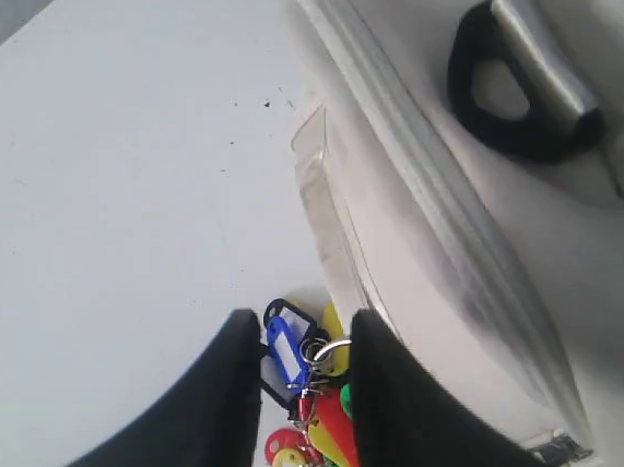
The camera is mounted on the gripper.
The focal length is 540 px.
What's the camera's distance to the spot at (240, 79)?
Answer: 41.1 centimeters
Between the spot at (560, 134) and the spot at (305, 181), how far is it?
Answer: 20.0 centimeters
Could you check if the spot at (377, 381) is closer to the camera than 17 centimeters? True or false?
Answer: true
